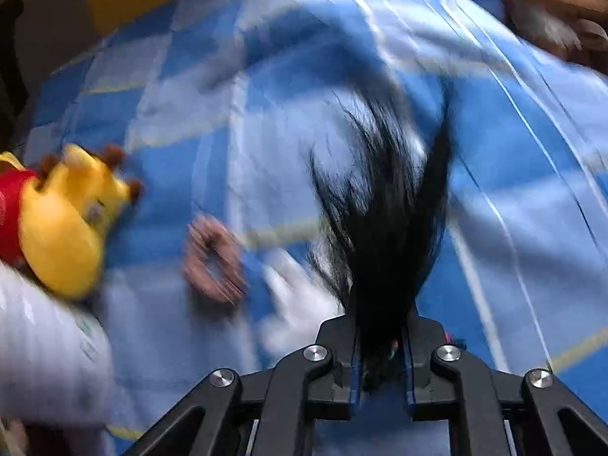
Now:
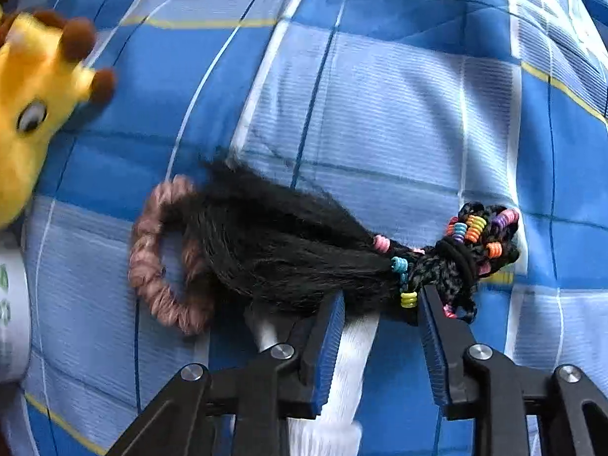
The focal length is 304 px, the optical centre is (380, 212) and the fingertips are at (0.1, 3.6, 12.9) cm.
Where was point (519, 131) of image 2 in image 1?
[413, 113]
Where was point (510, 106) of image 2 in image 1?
[398, 99]
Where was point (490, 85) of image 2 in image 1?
[380, 92]
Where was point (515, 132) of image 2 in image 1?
[408, 115]
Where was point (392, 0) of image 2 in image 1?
[296, 68]
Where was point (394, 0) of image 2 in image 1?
[297, 67]
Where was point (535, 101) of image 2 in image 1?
[415, 87]
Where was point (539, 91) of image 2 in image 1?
[417, 79]
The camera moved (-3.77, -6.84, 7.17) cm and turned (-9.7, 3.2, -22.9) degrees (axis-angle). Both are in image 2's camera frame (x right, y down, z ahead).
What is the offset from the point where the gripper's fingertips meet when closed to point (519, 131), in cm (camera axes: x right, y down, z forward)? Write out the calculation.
Same point in image 1: (413, 113)
Lens distortion: too large to triangulate
Depth by eye: about 19.0 cm
Right of the camera: about 9.7 cm
Down from the camera: about -5.7 cm
From the fingertips = (right, down, depth) - fingertips = (9.7, -5.7, 19.0) - (0.1, 3.6, 12.9) = (9.6, -9.3, 6.1) cm
Between the fingers? no
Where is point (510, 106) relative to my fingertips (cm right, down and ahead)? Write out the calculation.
Same point in image 1: (398, 99)
Lens distortion: too large to triangulate
Depth by eye: about 18.9 cm
Right of the camera: about 9.1 cm
Down from the camera: about -7.4 cm
From the fingertips = (right, down, depth) - fingertips = (9.1, -7.4, 18.9) - (0.1, 3.6, 12.9) = (9.0, -11.0, 6.0) cm
Between the fingers? no
